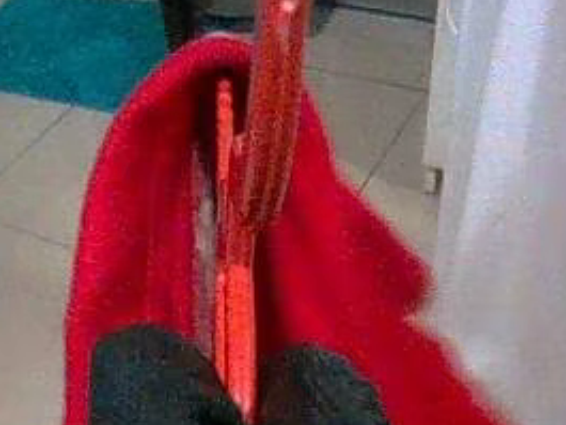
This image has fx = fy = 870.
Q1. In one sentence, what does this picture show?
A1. It shows a dark-tipped gripper close to a hanging piece of red cloth and a shiny red object, above a light tiled floor.

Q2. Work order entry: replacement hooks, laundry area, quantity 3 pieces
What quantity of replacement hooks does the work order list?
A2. 3 pieces

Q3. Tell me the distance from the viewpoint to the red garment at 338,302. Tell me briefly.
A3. The camera is separated from the red garment at 338,302 by 14.2 cm.

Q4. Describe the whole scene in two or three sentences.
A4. A piece of red fabric hangs open in front of the camera, with a shiny red, rod-like object and bright orange-red strips at its middle. Two dark, rounded gripper tips show at the bottom edge. Behind are a pale tiled floor, a teal patch at the upper left and a white surface on the right.

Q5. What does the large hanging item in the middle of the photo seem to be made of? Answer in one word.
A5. Fabric

